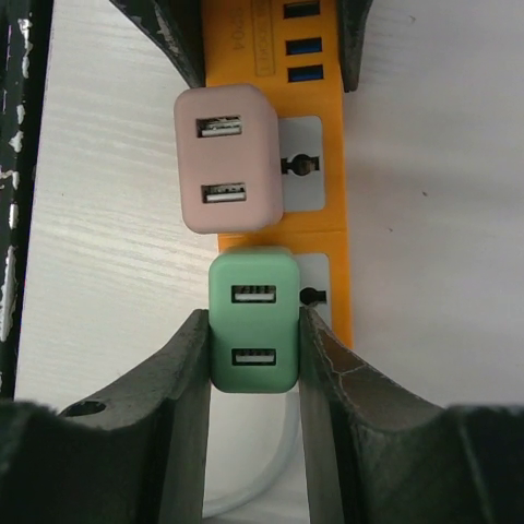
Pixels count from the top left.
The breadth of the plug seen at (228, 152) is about 1.1 in.
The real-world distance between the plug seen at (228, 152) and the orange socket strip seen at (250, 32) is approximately 2.5 in.
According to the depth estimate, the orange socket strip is 6.6 in from the camera.
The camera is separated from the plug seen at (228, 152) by 5.0 in.
